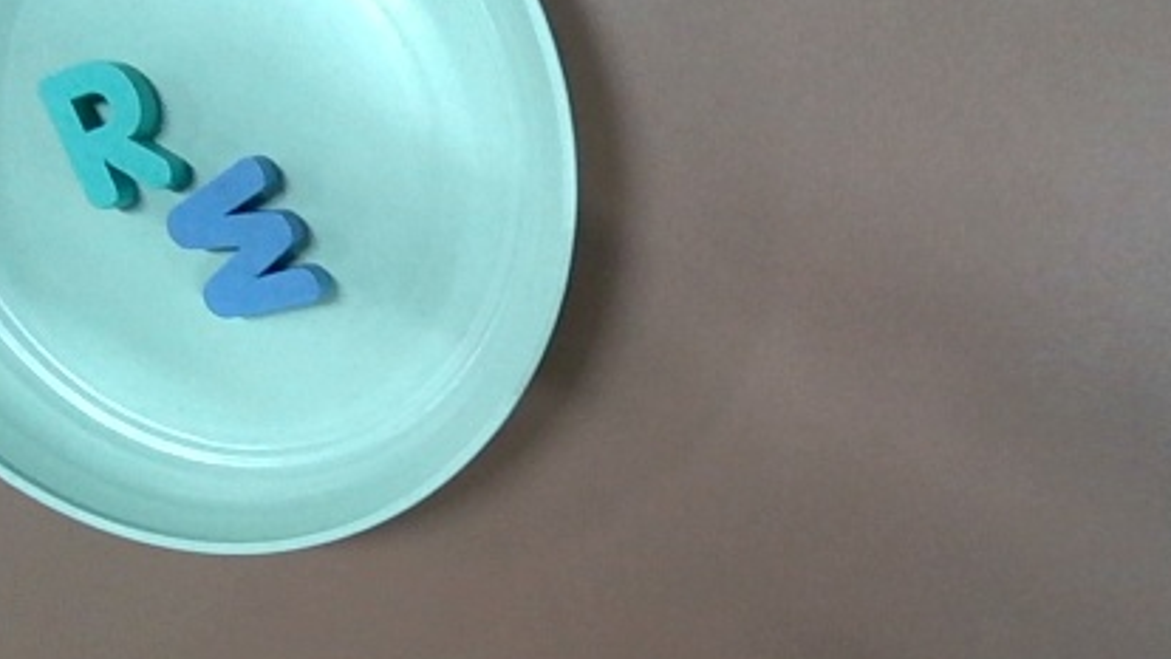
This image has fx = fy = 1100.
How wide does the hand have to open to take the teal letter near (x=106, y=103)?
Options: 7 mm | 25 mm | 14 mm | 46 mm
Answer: 25 mm
